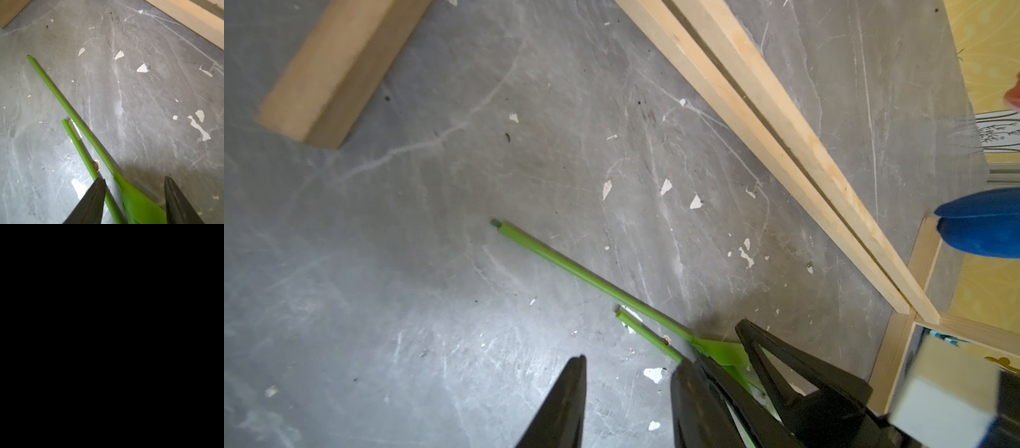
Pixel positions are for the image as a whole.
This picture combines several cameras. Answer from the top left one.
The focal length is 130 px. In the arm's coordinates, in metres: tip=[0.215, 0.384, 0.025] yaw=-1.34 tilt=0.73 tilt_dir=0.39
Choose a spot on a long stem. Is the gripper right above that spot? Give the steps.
Long stem: pixel (65, 105)
Going straight down, the gripper lands at: (134, 179)
Error right in the image ≈ -0.068 m
Error up in the image ≈ 0.062 m
Image right, in the arm's axes = (cos(yaw), sin(yaw)) = (cos(-1.34), sin(-1.34)) = (0.229, -0.973)
Image up, in the arm's axes = (-sin(yaw), cos(yaw)) = (0.973, 0.229)
Move = error right × image right + error up × image up = -0.068 × (0.229, -0.973) + 0.062 × (0.973, 0.229) = (0.045, 0.080) m
Goal = tip + move = (0.215, 0.384) + (0.045, 0.080) = (0.260, 0.464) m
Length of the move = √(0.045² + 0.080²) = 0.092 m
Lined up (within 0.02 m)? 0.092 ≥ 0.02, so no
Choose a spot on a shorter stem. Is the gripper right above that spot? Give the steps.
Shorter stem: pixel (80, 146)
Going straight down, the gripper lands at: (134, 179)
Error right in the image ≈ -0.049 m
Error up in the image ≈ 0.026 m
Image right, in the arm's axes = (cos(yaw), sin(yaw)) = (cos(-1.34), sin(-1.34)) = (0.229, -0.973)
Image up, in the arm's axes = (-sin(yaw), cos(yaw)) = (0.973, 0.229)
Move = error right × image right + error up × image up = -0.049 × (0.229, -0.973) + 0.026 × (0.973, 0.229) = (0.014, 0.054) m
Goal = tip + move = (0.215, 0.384) + (0.014, 0.054) = (0.229, 0.438) m
Length of the move = √(0.014² + 0.054²) = 0.056 m
Lined up (within 0.02 m)? 0.056 ≥ 0.02, so no
